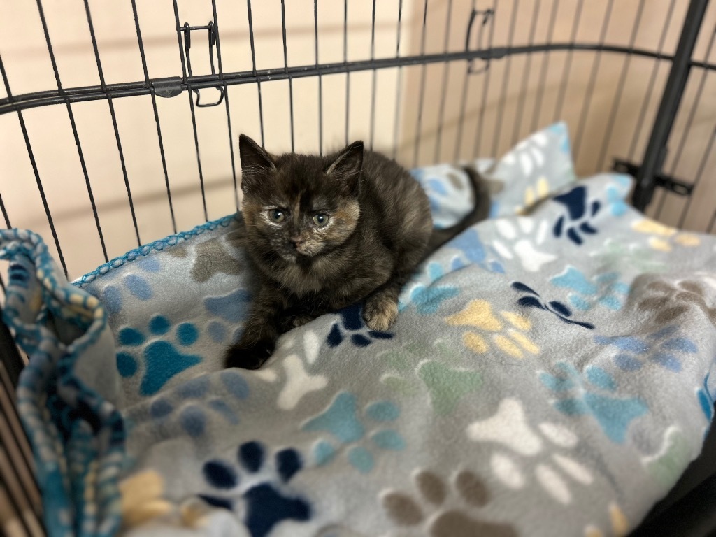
Work out how far the metal cage latch at (x=211, y=58) is from the kitten at (x=331, y=238). Roughly is fine. Tell me briefly.

roughly 7 inches

Which of pixel (x=481, y=431) and the kitten at (x=331, y=238) is the camera farther from? Tell me briefly.

That's the kitten at (x=331, y=238).

Report the depth value at pixel (x=523, y=380). Roughly is fine. Tell me briefly.

The camera is 20 inches from pixel (x=523, y=380).

